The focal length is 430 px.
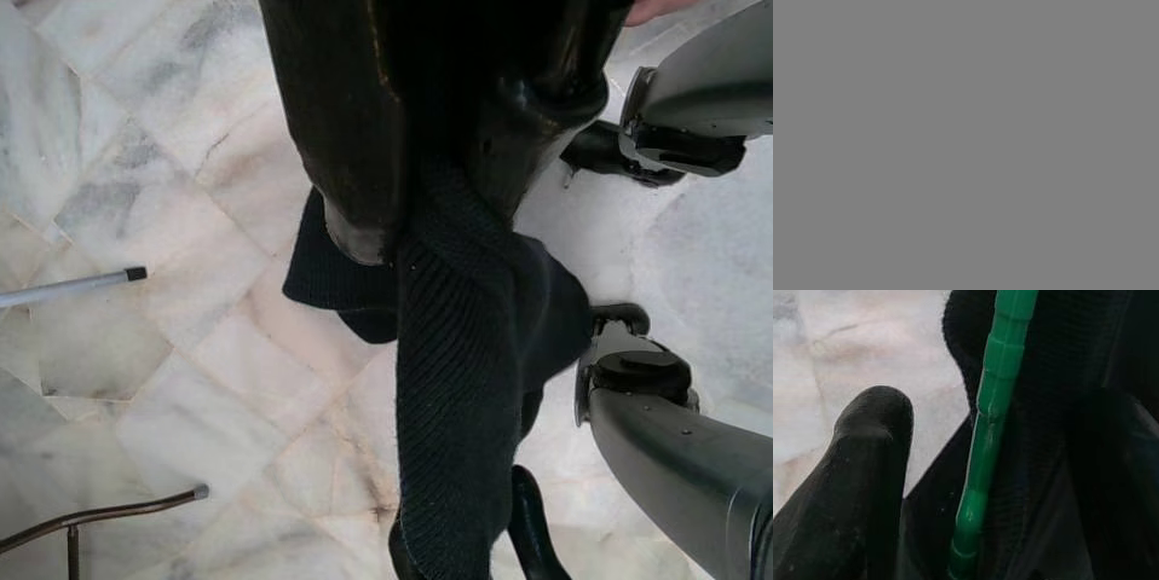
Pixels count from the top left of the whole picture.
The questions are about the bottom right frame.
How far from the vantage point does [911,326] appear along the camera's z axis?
2.671ft

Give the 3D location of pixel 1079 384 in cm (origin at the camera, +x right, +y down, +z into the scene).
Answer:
(2.3, -1.0, 8.9)

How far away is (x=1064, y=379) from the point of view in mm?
89

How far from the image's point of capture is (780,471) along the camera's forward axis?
2.520ft

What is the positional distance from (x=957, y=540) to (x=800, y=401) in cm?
77.2

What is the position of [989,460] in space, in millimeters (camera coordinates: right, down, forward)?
(5, 5, 86)

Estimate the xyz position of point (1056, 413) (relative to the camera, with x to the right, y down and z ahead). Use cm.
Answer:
(1.9, -0.4, 9.0)

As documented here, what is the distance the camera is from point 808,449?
0.773 m

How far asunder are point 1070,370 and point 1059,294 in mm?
16

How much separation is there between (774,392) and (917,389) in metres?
0.276

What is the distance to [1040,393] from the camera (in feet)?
0.293

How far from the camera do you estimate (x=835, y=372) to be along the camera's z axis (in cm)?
80.6

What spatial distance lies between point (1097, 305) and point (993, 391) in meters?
0.027

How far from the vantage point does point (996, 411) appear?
8.4cm

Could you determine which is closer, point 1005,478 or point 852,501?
point 852,501

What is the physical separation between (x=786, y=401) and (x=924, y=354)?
0.898 ft

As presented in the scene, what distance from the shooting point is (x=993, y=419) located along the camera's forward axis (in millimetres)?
84

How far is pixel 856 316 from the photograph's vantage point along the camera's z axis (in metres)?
0.832

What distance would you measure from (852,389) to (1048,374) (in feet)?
2.439
